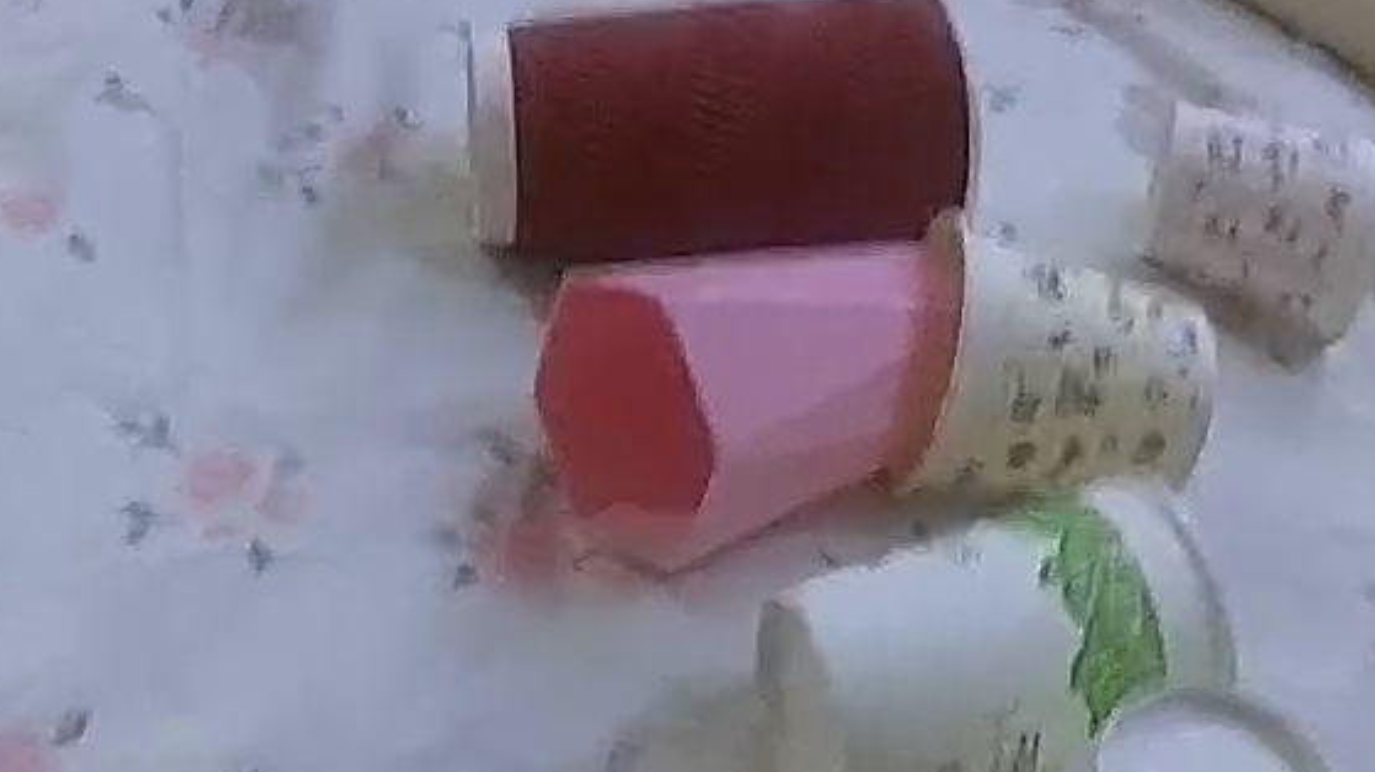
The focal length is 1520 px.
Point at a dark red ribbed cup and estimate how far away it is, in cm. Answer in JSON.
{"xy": [746, 121], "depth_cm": 37.0}
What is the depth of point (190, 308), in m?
0.379
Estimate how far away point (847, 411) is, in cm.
33.0
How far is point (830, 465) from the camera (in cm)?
33.5
